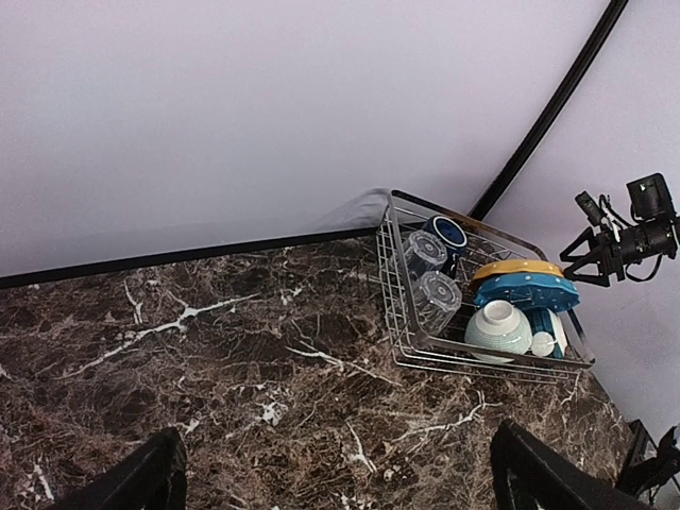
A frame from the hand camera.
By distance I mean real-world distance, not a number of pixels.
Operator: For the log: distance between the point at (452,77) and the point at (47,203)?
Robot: approx. 61.0 cm
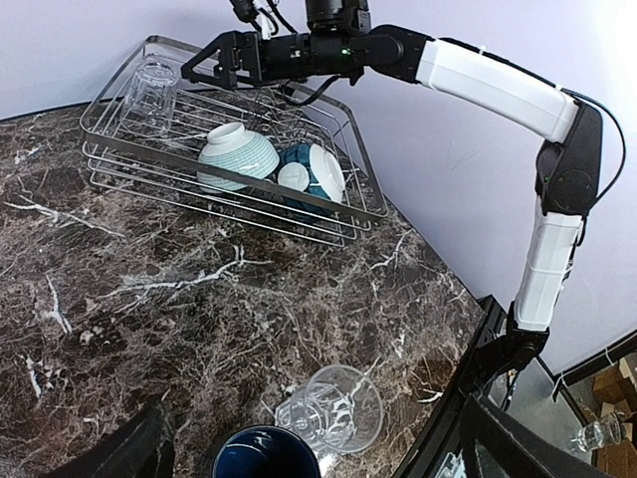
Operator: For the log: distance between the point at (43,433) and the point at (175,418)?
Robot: approx. 13.1 cm
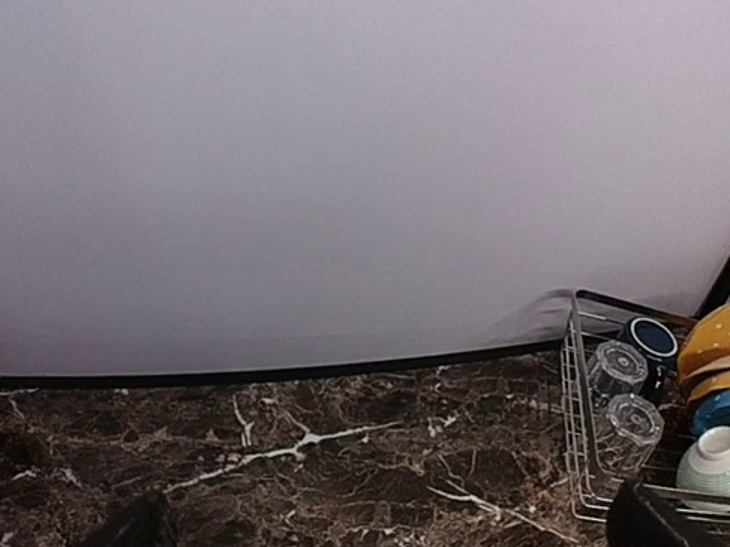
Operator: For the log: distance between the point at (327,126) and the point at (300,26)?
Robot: approx. 9.7 cm
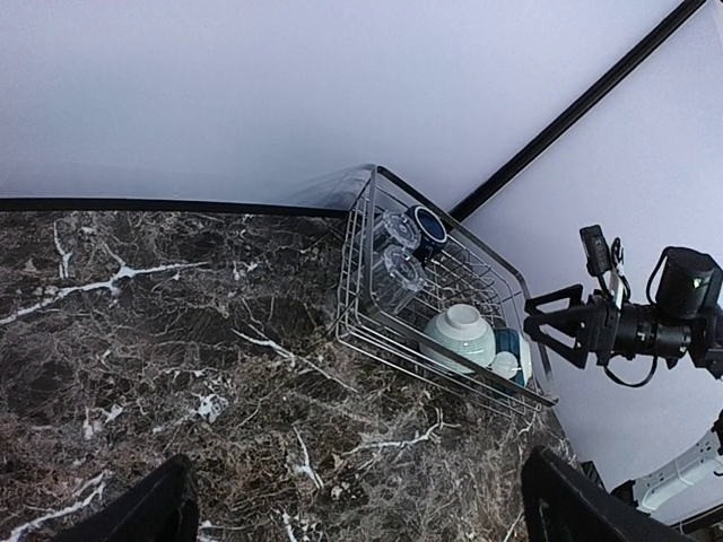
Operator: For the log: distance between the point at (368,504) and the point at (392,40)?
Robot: approx. 53.5 cm
